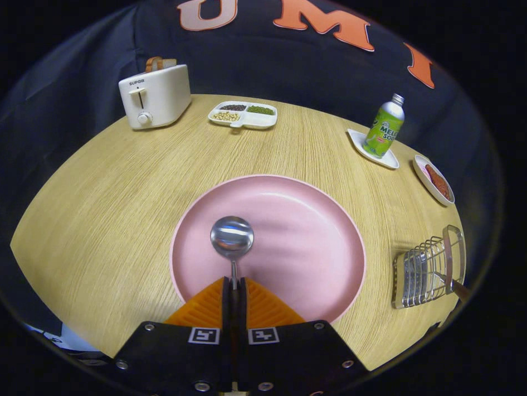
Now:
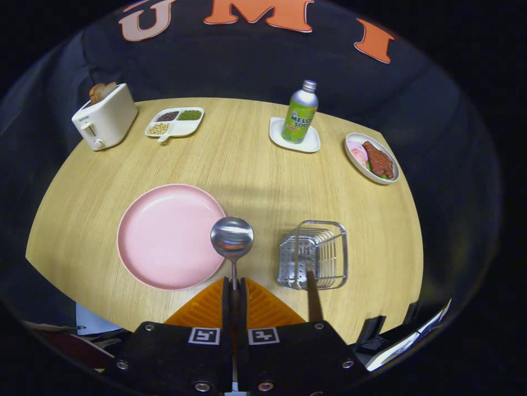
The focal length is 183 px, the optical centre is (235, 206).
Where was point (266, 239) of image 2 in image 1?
[383, 254]
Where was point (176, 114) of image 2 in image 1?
[243, 107]
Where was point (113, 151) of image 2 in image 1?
[161, 133]
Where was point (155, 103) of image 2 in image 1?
[208, 96]
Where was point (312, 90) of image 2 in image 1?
[400, 103]
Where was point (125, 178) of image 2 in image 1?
[181, 164]
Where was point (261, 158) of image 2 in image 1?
[354, 166]
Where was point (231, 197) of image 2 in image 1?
[341, 203]
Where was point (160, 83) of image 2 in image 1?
[216, 79]
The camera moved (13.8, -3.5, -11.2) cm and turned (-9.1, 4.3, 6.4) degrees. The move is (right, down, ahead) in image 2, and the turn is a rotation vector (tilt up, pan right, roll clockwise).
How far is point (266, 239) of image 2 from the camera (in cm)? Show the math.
Match in image 1: (383, 254)
Lens distortion: too large to triangulate
Depth by eye ~ 31.1 cm
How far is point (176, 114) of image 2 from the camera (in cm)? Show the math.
Match in image 1: (243, 107)
Lens distortion: too large to triangulate
Depth by eye ~ 46.9 cm
